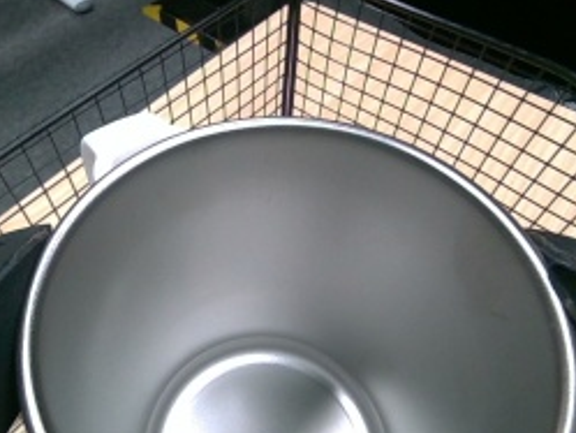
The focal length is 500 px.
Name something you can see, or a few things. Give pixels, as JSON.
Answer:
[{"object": "cup", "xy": [294, 329]}]

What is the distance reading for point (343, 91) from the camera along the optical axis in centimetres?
47.0

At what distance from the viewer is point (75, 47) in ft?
4.909

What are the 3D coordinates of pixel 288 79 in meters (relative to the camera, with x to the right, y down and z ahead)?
(-0.001, -0.088, 0.327)

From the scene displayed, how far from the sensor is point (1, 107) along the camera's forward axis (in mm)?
1324

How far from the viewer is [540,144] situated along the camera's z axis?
0.430 meters

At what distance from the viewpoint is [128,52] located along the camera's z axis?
149.2 cm

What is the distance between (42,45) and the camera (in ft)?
4.906

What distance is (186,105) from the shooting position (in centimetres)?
44.4

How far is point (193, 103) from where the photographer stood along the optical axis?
450 millimetres

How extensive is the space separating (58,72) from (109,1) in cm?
38.5

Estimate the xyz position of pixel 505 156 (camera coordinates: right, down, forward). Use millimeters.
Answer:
(175, -49, 425)
